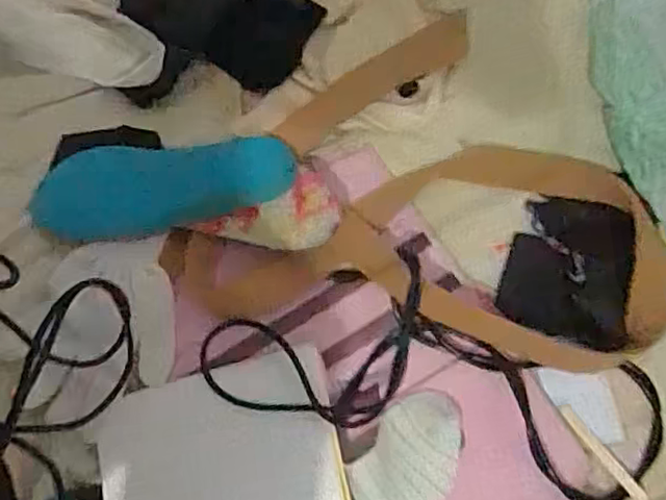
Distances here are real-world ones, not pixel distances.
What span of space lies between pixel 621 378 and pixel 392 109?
298mm

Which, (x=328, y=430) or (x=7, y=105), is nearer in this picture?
(x=328, y=430)

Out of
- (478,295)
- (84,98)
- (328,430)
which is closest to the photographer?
(328,430)

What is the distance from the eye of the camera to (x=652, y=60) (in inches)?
20.48

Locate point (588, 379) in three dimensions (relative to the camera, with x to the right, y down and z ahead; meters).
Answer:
(0.209, 0.106, 0.530)

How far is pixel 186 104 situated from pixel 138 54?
0.156m

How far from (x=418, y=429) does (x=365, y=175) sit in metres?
0.222

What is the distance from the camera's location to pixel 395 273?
1.801 ft

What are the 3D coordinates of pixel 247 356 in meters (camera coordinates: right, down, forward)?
(-0.071, 0.088, 0.536)

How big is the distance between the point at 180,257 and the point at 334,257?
0.130 metres

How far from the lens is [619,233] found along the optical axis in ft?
1.798

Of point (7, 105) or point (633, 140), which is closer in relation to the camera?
point (633, 140)

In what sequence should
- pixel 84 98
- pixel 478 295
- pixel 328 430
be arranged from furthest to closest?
pixel 84 98 → pixel 478 295 → pixel 328 430

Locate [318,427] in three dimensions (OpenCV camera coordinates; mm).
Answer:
(-11, 138, 503)

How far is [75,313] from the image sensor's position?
56.7 centimetres

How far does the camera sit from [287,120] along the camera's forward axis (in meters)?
0.564

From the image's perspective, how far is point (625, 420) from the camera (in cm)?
52.9

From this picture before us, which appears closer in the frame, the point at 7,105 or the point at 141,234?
the point at 141,234

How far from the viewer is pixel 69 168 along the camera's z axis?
0.582m

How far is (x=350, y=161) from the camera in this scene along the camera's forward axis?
0.581 metres

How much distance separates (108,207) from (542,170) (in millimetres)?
383

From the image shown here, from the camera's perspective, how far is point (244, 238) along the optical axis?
0.533 m

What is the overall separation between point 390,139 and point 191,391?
27.6 centimetres
